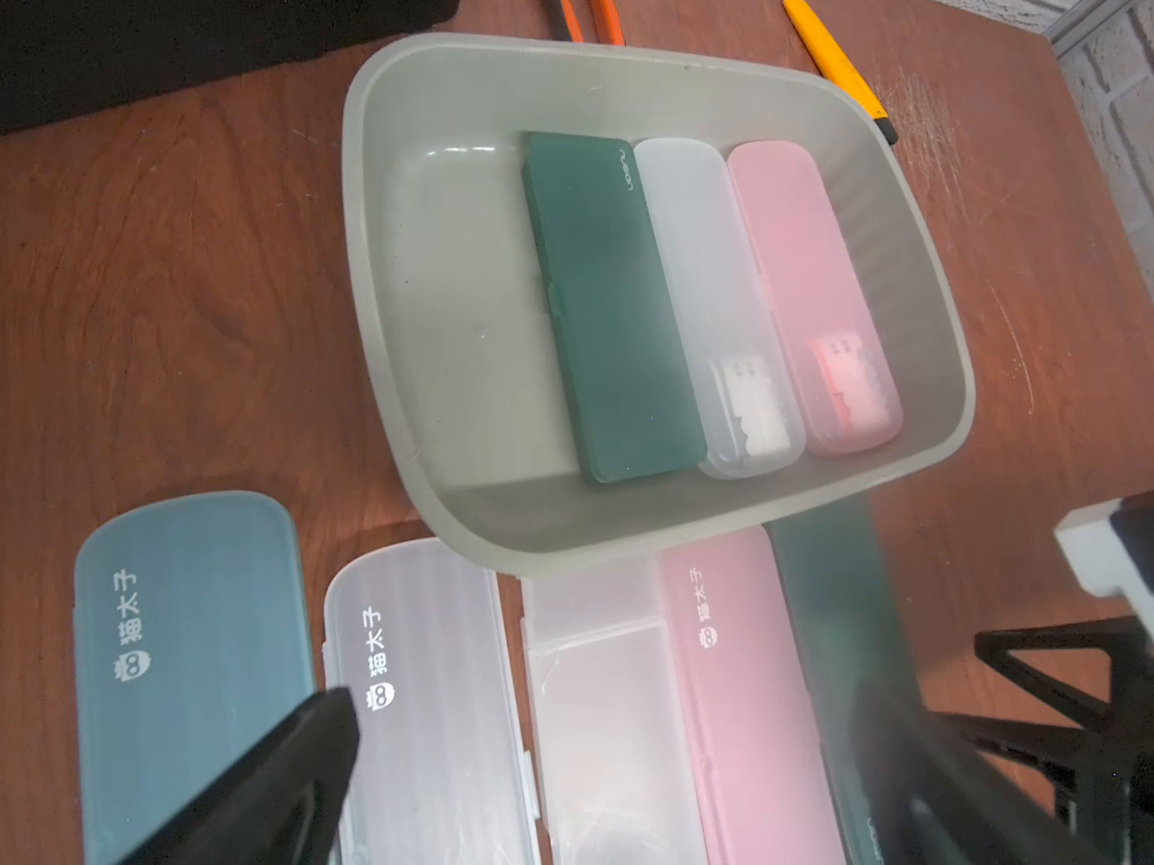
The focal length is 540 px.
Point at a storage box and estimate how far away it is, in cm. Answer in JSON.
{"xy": [447, 99], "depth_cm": 29.4}
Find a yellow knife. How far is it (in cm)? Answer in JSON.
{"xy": [820, 42], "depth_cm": 46.9}
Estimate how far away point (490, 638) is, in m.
0.252
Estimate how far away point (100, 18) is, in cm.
22.3
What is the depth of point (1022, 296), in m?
0.485
